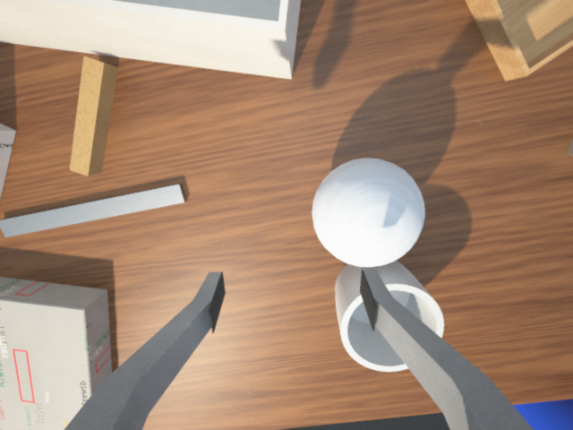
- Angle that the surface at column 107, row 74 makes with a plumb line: 0°
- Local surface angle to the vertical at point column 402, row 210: 64°
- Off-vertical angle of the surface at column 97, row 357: 0°
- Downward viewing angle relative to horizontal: 74°
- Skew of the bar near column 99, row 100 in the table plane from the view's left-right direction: 72°
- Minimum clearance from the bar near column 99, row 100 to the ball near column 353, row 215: 15.0 centimeters
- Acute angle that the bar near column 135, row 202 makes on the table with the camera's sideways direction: 12°
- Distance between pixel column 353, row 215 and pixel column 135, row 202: 15.8 centimeters
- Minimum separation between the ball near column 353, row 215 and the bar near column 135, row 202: 9.4 centimeters
